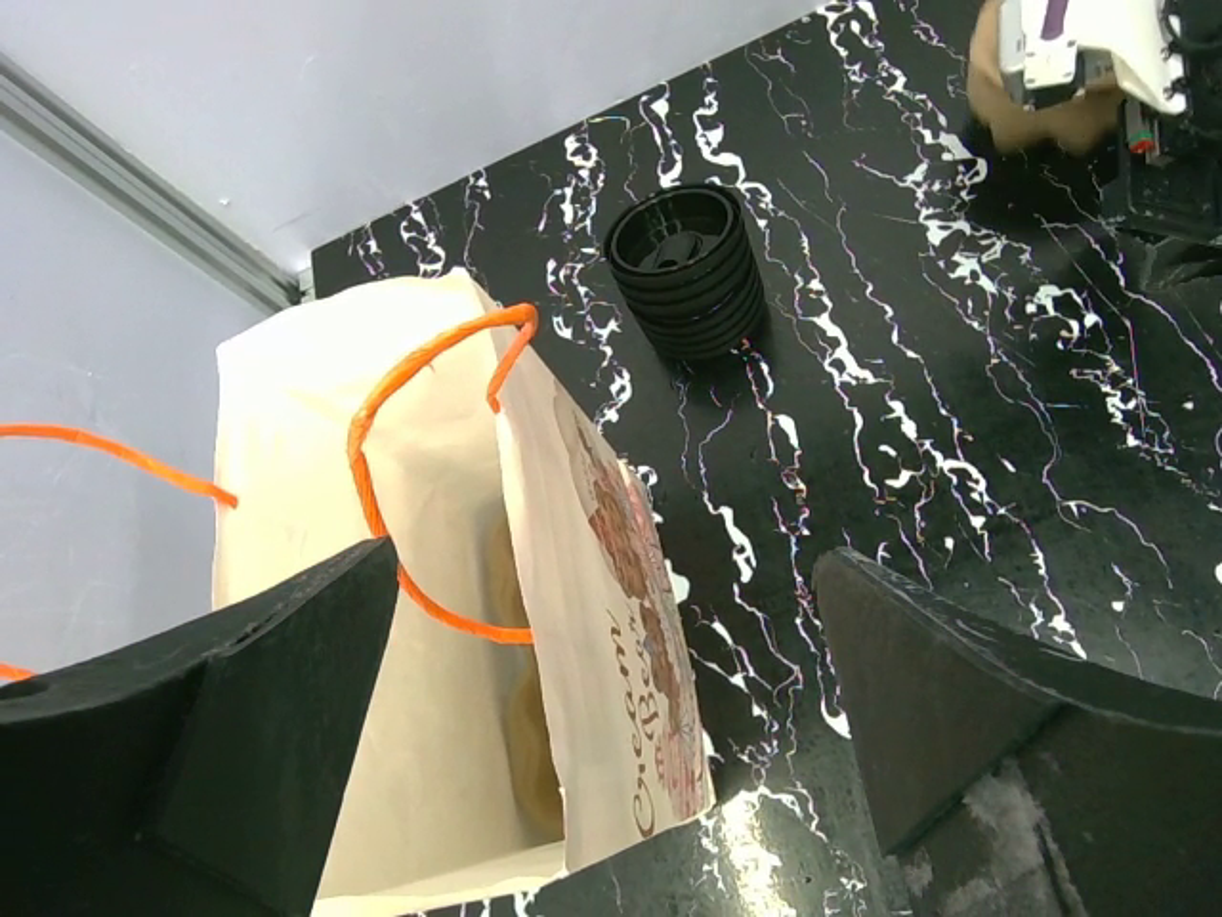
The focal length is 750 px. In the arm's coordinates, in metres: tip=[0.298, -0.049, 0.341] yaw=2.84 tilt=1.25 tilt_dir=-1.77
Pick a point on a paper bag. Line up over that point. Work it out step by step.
Paper bag: at (434, 467)
Going straight down, the gripper lands at: (779, 691)
Offset right in the image ≈ -0.174 m
Offset up in the image ≈ 0.117 m
Image right, in the arm's axes = (cos(yaw), sin(yaw)) = (cos(2.84), sin(2.84)) = (-0.955, 0.297)
Image up, in the arm's axes = (-sin(yaw), cos(yaw)) = (-0.297, -0.955)
Move = offset right * image right + offset up * image up = -0.174 * (-0.955, 0.297) + 0.117 * (-0.297, -0.955) = (0.131, -0.163) m
Goal = tip + move = (0.298, -0.049) + (0.131, -0.163) = (0.429, -0.212) m
Distance to move = sqrt(0.131^2 + (-0.163)^2) = 0.209 m
Lined up before moving (within 0.02 m)? 0.209 >= 0.02, so no
